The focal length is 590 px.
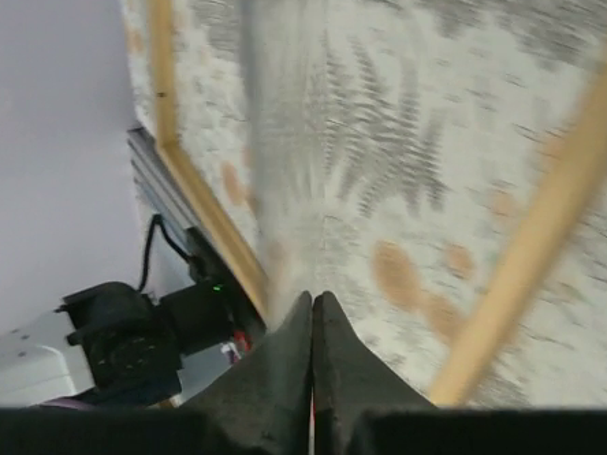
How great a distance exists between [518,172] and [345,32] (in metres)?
0.122

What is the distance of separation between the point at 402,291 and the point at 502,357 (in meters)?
0.071

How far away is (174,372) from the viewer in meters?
0.531

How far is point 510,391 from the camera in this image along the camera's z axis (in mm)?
271

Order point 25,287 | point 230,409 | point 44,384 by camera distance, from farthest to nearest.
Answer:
point 25,287 → point 44,384 → point 230,409

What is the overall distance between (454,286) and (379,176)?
7.0 centimetres

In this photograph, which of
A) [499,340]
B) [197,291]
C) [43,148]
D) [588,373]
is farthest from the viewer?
[43,148]

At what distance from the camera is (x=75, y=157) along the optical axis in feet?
2.461

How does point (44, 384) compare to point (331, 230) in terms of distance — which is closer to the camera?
point (331, 230)

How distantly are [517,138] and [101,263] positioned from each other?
2.429ft

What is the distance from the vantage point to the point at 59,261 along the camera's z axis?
82.1 cm

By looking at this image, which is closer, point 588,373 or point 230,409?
point 230,409

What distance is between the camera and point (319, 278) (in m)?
0.408

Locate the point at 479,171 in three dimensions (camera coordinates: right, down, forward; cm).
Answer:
(7.4, -2.3, 24.6)

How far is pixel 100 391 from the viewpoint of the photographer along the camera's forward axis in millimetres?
505

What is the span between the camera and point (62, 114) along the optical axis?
2.328 ft

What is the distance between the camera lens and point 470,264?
0.880ft

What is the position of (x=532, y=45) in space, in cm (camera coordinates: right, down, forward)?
(8.0, -6.4, 20.5)

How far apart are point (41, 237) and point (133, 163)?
0.506ft

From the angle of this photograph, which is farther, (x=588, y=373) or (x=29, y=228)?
(x=29, y=228)

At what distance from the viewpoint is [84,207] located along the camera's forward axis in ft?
2.609

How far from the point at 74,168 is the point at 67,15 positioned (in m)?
0.194

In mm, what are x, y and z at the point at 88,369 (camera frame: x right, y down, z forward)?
(-179, 118, 494)
